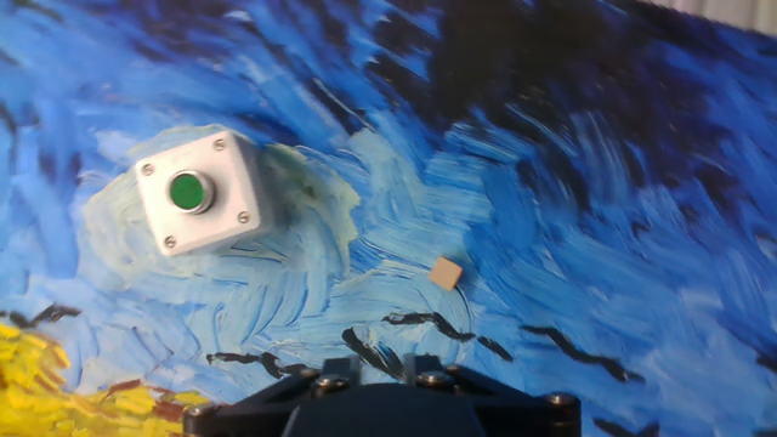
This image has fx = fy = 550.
If the camera were level and pointing due south, would the green round button @ (187, 189) be toward the east or west?
Answer:
East
Suppose the image were accidentally flipped horizontally. Would the green round button @ (187, 189) then show up to the right or left of the tiny tan small block @ (446, 272)?
Answer:
Right
